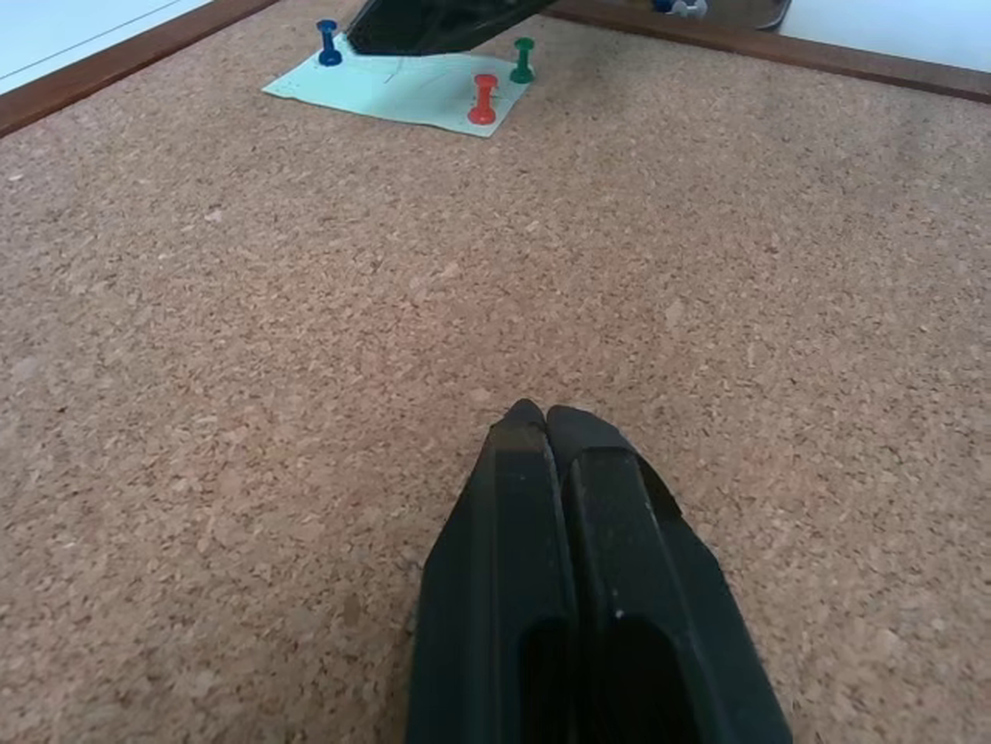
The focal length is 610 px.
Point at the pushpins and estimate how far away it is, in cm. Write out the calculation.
Position in the image: (483, 96)
Edges: (480, 125), (485, 75)
Apparent span = √((485 − 480)² + (125 − 75)²) = 50 px
Real span ≈ 1.4 cm
Depth = focal length × real span / apparent span = 610 × 1.4 / 50 = 17.1 cm
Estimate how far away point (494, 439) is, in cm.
8.6
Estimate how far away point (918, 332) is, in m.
0.126
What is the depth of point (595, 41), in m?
0.220
